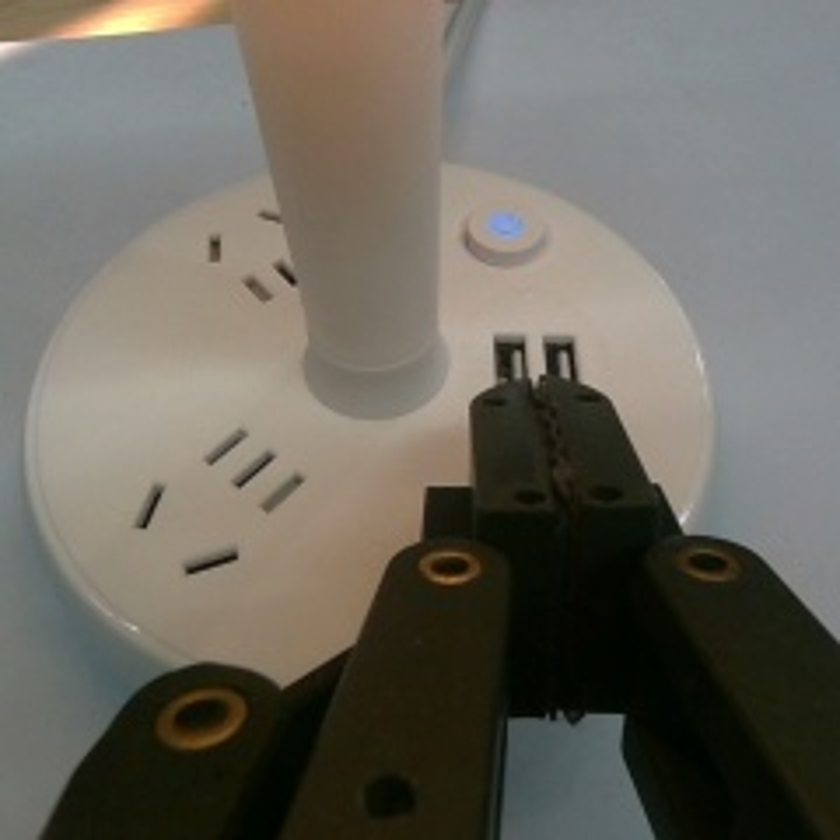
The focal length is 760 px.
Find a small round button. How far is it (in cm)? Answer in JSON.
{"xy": [505, 236], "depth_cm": 14.6}
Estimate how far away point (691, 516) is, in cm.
11.7
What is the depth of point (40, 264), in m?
0.186
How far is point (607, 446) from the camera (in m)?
0.088
